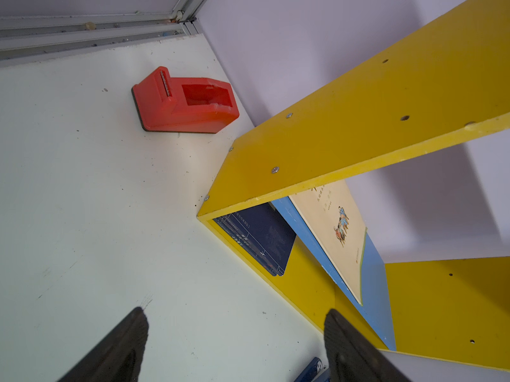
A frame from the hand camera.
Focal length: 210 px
**Question:** Suppose you drive the end effector forward by 430 mm. Would you still come up short of the red tape dispenser at 179,105?
**Answer:** nope

**Question:** Is the gripper currently to the right of the book at 258,228, so that it must move left?
**Answer:** nope

**Question:** If the end effector should aim straight at the red tape dispenser at 179,105, what in-plane move is needed in mm?
**Answer:** left: 78 mm, up: 58 mm

**Question:** Need depth of the book at 258,228 from the camera. (in mm)
**Answer:** 389 mm

